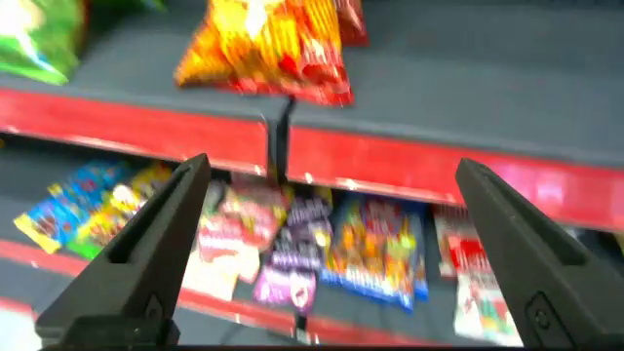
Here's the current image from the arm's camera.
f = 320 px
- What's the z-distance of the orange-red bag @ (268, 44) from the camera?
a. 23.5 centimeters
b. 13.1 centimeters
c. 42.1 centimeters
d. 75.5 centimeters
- a
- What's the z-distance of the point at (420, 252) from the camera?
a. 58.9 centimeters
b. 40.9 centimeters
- a
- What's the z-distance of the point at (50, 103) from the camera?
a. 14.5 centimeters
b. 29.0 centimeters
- b
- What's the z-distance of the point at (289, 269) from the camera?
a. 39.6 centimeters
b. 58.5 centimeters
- b
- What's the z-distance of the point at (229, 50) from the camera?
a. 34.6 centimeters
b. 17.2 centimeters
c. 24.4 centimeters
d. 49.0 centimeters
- c
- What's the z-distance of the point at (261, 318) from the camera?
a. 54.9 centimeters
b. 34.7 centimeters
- a
